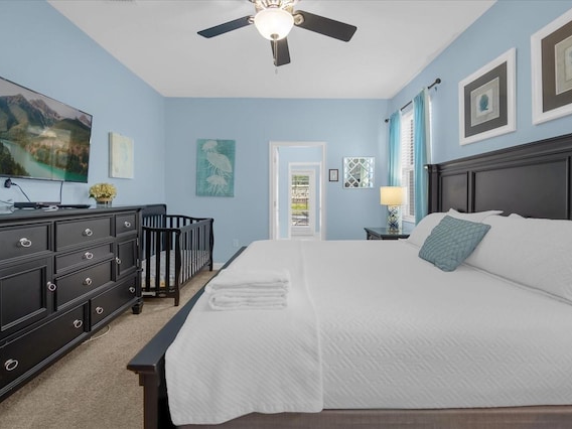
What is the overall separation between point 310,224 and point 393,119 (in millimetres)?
5218

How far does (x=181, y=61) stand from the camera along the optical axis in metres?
3.53

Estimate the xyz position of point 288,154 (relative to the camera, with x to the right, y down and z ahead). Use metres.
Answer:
(0.07, -1.65, 8.52)

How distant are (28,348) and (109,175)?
209 centimetres

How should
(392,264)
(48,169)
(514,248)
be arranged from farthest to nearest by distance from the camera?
(48,169) > (392,264) > (514,248)

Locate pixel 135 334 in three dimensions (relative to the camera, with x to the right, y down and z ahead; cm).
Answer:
(-118, 95, 246)

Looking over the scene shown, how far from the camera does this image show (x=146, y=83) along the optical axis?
4.17 metres

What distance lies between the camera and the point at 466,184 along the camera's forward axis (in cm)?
263

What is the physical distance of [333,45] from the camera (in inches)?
123

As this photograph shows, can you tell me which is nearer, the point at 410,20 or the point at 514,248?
the point at 514,248

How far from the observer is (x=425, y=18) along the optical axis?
2633 millimetres

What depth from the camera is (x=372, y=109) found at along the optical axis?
4757 millimetres

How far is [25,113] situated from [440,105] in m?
3.62

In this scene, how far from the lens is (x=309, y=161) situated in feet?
28.3

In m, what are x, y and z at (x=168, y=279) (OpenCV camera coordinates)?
(-1.19, 0.66, 3.16)

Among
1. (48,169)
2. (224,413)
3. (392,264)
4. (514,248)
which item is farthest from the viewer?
(48,169)

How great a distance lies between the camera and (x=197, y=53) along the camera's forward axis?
3.32m

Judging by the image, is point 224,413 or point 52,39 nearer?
point 224,413

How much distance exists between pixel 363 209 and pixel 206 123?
2771 mm

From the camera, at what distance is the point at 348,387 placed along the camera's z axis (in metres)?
0.96

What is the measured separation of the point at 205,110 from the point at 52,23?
2.35 metres

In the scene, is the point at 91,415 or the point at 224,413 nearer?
the point at 224,413

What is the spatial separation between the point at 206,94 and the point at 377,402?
4588mm
